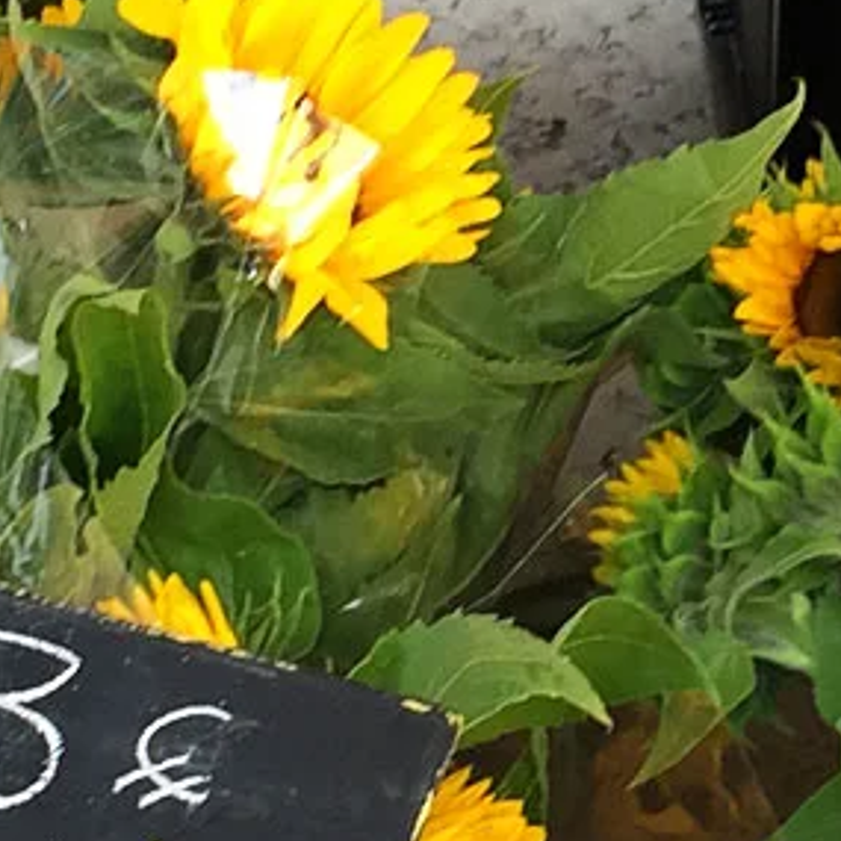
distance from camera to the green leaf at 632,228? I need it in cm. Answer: 142.0
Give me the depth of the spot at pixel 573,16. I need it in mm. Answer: 2364
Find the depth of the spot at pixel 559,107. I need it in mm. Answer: 2286
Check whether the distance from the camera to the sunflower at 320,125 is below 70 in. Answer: Yes.
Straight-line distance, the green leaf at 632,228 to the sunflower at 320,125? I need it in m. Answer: 0.185
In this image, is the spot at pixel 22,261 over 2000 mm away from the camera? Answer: No.
